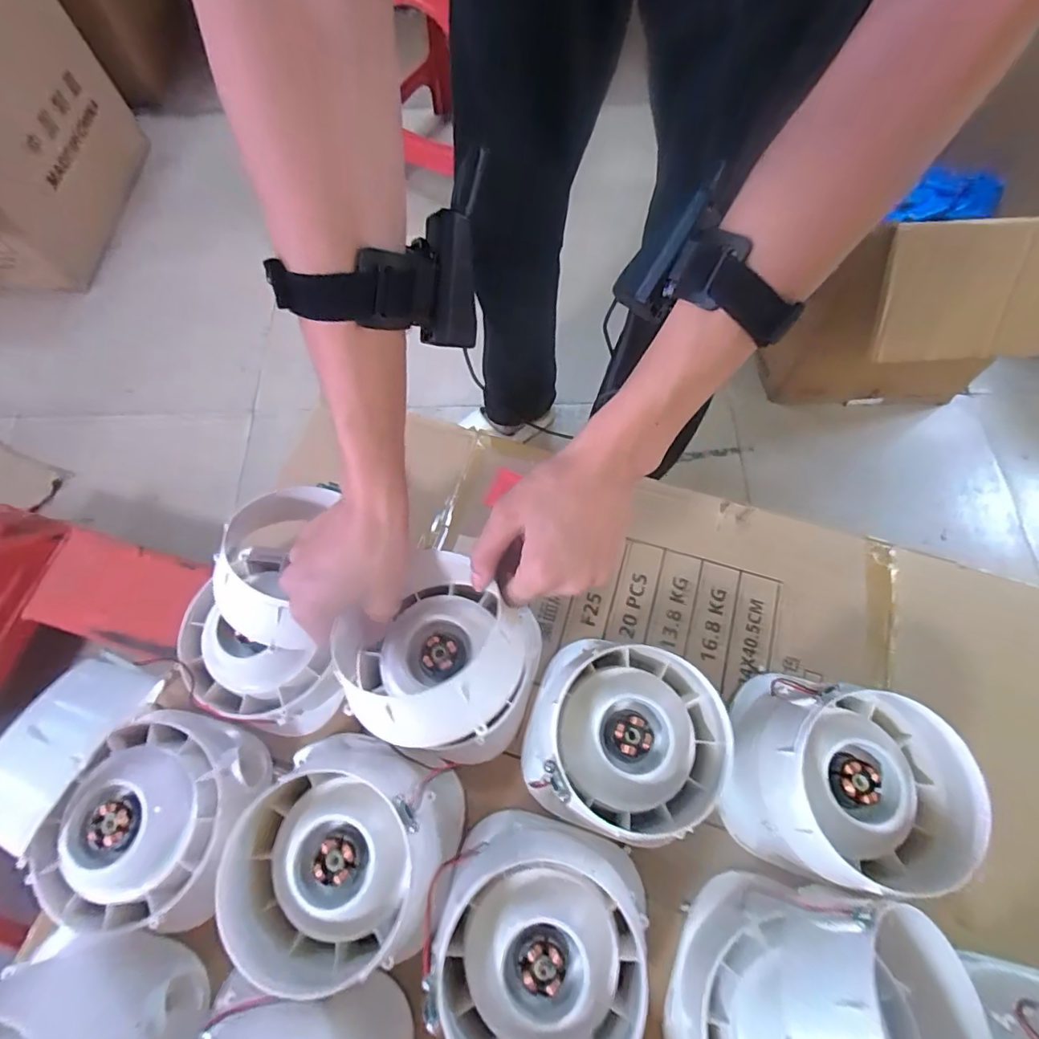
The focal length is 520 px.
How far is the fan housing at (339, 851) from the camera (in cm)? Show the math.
Endpoints: (341, 733), (339, 992)
True span ≈ 17.6 cm
Apparent span = sqrt((341 - 339)^2 + (992 - 733)^2) = 259 px
Distance from the camera = focal length * true span / apparent span = 520 * 17.6 / 259 = 35.3 cm
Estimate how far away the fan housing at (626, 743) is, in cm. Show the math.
Endpoints: (521, 744), (733, 744)
True span ≈ 15.3 cm
Apparent span = 733 - 521 = 212 px
Distance from the camera = focal length * true span / apparent span = 520 * 15.3 / 212 = 37.5 cm
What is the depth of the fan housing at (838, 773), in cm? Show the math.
Endpoints: (718, 800), (991, 800)
True span ≈ 18.9 cm
Apparent span = 991 - 718 = 273 px
Distance from the camera = focal length * true span / apparent span = 520 * 18.9 / 273 = 36.0 cm
